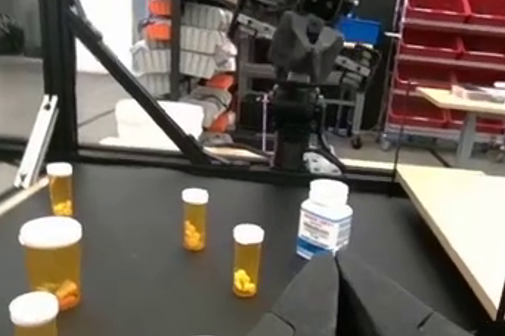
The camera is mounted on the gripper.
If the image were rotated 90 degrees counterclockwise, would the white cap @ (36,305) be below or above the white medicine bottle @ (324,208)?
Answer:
below
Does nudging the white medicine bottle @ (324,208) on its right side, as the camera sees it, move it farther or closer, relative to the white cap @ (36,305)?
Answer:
closer
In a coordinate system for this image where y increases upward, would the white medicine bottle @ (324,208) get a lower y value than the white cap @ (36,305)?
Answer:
no
